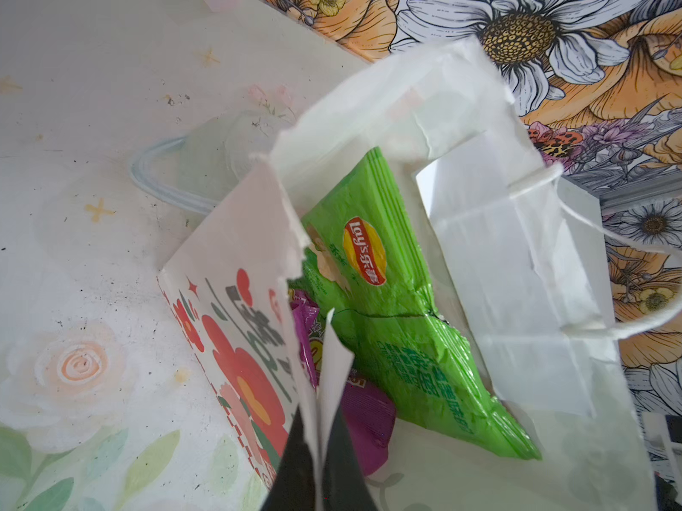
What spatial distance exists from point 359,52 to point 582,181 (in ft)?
2.145

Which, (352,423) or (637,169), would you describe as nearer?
(352,423)

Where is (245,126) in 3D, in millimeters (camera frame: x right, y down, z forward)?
(-120, -152, 348)

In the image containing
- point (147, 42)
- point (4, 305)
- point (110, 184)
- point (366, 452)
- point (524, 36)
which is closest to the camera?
point (366, 452)

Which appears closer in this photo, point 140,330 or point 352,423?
point 352,423

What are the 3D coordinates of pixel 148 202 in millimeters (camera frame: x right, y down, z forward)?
(-201, -52, 284)

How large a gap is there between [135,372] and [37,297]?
10.2 cm

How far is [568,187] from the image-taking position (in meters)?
0.698

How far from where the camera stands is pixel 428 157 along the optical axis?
15.1cm

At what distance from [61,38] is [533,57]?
62.7 cm

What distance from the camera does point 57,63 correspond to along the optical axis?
10.39 inches

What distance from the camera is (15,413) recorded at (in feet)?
0.706

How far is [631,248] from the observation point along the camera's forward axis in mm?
757

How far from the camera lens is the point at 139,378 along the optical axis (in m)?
0.257

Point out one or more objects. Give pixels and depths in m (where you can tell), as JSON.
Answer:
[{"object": "large light-green packet", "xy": [385, 318], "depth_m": 0.185}, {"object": "magenta packet", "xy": [362, 411]}]

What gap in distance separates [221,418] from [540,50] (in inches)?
25.12

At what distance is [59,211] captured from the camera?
24.7 centimetres

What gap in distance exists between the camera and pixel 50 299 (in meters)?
0.235
